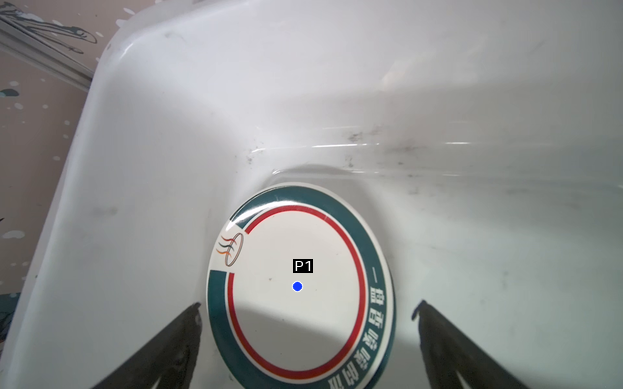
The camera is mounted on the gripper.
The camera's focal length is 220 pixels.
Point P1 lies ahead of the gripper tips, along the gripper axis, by 8.8 centimetres.
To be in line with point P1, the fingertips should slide 1.1 centimetres left.
